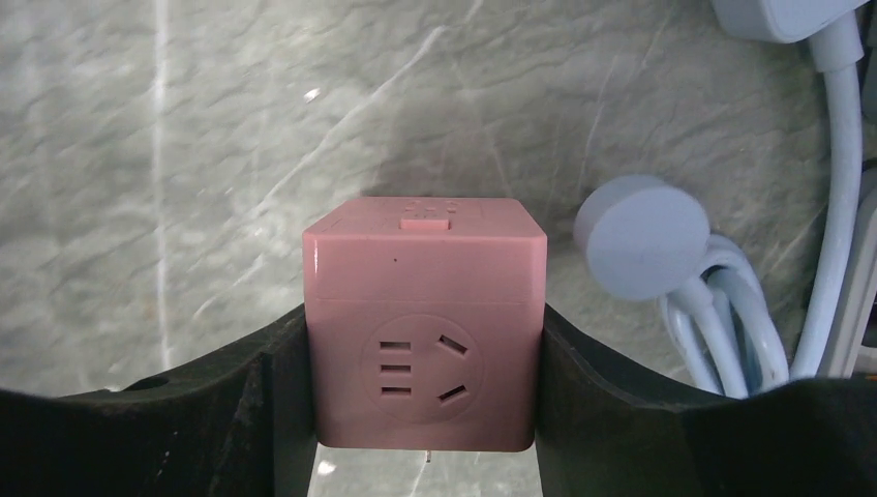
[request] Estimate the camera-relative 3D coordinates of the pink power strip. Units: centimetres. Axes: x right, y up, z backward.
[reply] (-0.5, -0.5, -10.3)
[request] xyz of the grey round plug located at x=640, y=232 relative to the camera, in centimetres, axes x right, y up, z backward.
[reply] (5.5, 0.4, -12.8)
